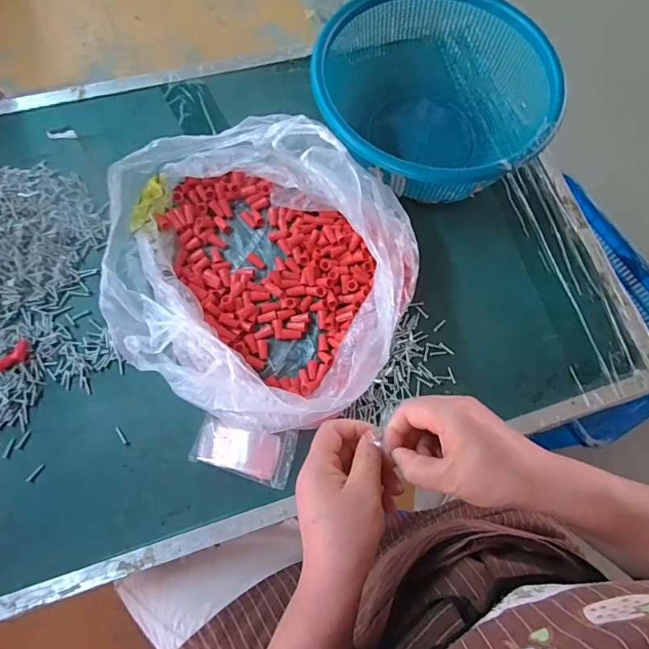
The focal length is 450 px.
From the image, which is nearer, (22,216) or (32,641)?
(22,216)

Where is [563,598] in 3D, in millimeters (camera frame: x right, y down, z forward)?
(135, 154, 237)

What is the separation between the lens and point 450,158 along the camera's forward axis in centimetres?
60.5

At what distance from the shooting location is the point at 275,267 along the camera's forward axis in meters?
0.551

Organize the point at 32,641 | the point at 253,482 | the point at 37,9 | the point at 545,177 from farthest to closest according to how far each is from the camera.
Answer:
the point at 37,9
the point at 32,641
the point at 545,177
the point at 253,482

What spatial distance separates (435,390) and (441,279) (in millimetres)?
139

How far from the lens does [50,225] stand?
55.3 cm

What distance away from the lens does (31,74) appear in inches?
65.76

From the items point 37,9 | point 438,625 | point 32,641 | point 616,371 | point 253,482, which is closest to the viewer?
point 438,625

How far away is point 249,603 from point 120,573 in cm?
13.0

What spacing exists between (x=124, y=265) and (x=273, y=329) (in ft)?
0.606

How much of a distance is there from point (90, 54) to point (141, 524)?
1.812m

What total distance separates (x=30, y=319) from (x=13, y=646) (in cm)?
103.6

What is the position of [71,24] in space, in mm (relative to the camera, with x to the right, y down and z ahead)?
(-896, -1065, 1716)

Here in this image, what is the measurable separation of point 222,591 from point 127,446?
0.590ft

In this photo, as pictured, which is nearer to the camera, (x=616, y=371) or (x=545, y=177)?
(x=616, y=371)

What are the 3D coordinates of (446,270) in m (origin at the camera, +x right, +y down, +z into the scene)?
(0.152, -0.067, 0.555)

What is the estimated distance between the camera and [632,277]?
1082mm

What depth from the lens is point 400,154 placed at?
611mm

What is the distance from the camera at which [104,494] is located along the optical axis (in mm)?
456

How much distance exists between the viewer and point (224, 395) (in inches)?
15.95

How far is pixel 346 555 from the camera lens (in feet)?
0.959
